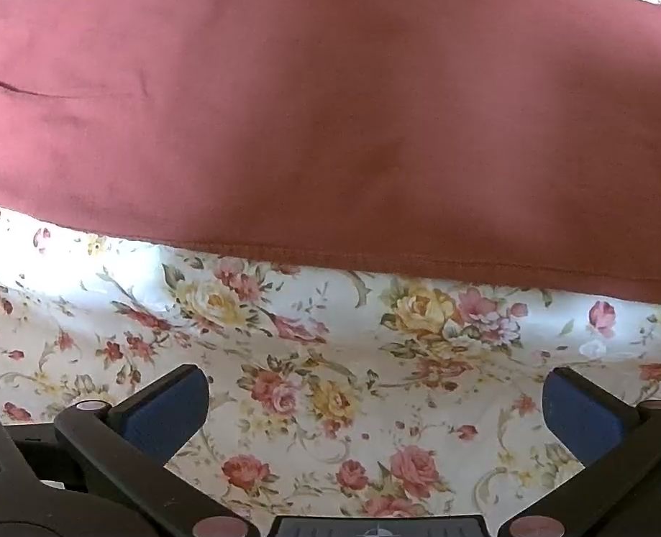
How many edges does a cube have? twelve edges
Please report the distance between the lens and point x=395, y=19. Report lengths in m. roughly 0.235 meters
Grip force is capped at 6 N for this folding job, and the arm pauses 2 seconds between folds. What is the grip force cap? The grip force is capped at 6 N.
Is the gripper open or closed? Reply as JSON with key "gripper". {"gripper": "open"}
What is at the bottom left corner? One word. gripper
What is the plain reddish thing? a piece of cloth
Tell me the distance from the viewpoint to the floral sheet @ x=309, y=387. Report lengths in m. roughly 0.210 meters
